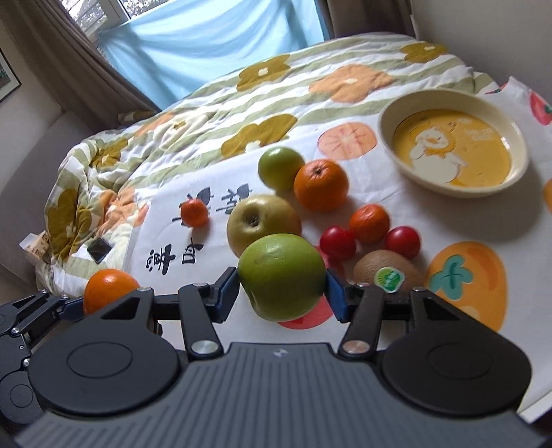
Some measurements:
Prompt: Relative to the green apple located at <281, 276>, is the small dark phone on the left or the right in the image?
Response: left

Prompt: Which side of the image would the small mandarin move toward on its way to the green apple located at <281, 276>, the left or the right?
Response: right

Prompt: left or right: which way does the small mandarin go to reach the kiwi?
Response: right

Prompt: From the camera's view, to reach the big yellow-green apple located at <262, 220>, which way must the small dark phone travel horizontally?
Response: right

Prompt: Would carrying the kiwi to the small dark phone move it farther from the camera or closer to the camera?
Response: farther

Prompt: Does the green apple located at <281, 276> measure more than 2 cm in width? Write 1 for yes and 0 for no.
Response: 1

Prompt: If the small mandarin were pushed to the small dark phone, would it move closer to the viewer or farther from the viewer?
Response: farther

